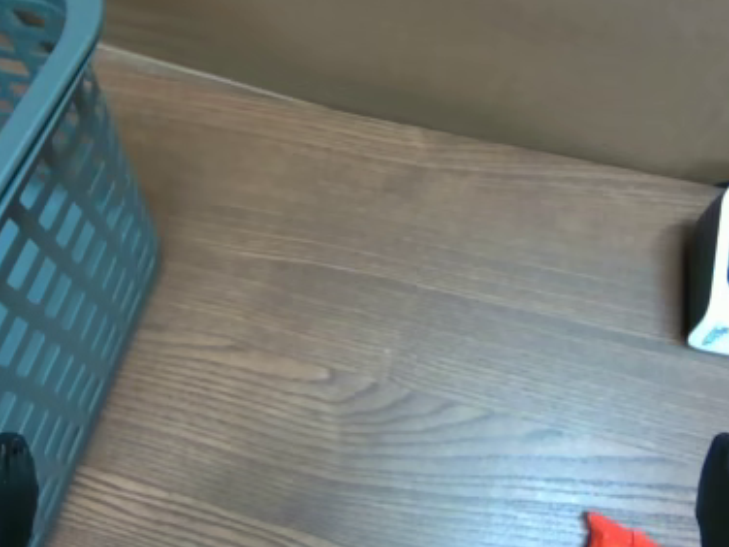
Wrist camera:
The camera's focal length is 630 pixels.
> Which is at a greater distance from the camera, pixel column 656, row 412 or pixel column 51, row 301?
[a] pixel column 51, row 301
[b] pixel column 656, row 412
b
> Need to know how much deeper pixel column 229, row 191 is than pixel column 262, row 507.
[a] 2.4 inches
[b] 4.4 inches
b
> Depth of pixel column 689, row 388 from the viewer?
[a] 20.1 inches
[b] 11.9 inches
a
> Please report the distance between the lens and pixel column 284, row 402.
[a] 13.1 inches
[b] 8.6 inches
[c] 20.1 inches
[d] 30.9 inches
c
> How far is pixel column 359, row 66 from me, looking through this camera?
[a] 42.8 inches
[b] 7.0 inches
[c] 12.8 inches
[d] 23.4 inches
d
